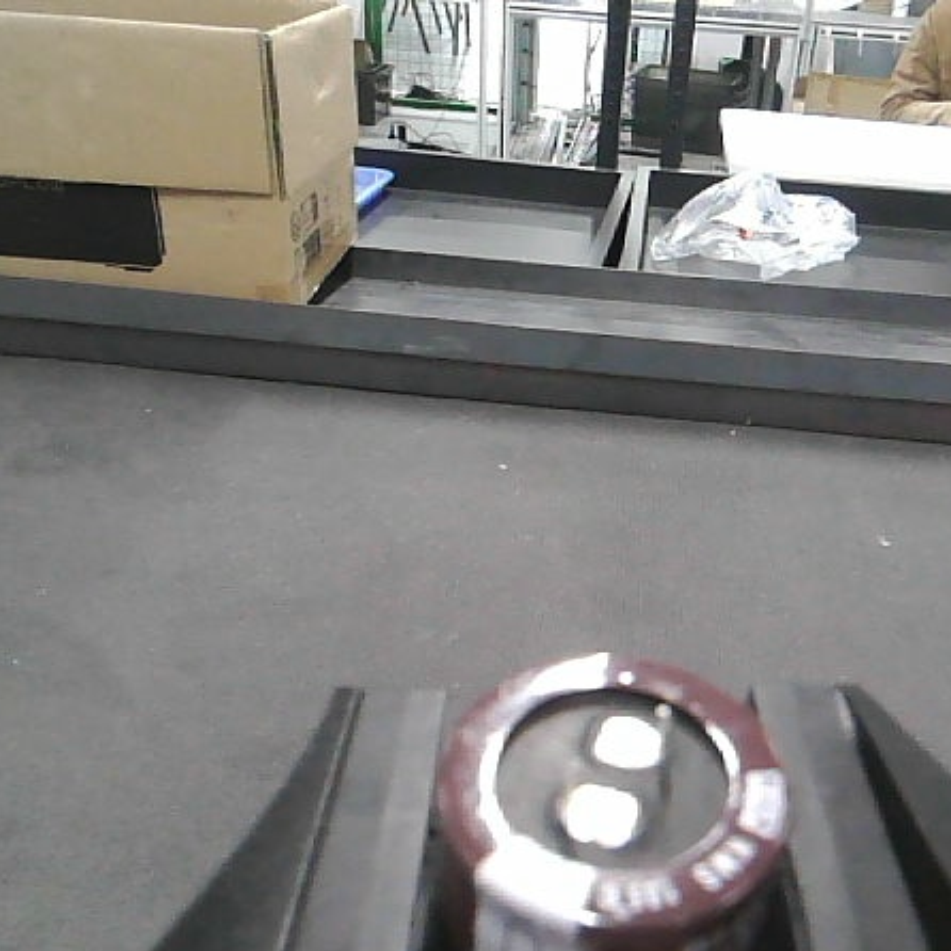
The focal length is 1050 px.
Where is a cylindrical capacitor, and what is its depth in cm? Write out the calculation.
Pixel: (613, 790)
Endpoints: (444, 839), (783, 839)
Span in pixels = 783 − 444 = 339 px
True span ≈ 2.7 cm
Distance from the camera = focal length × true span ÷ span in pixels = 1050 × 2.7 ÷ 339 = 8.4 cm
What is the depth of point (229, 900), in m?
0.08
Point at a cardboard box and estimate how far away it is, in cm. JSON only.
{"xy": [139, 143], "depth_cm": 89.5}
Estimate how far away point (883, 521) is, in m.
0.82
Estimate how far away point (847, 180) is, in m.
1.92
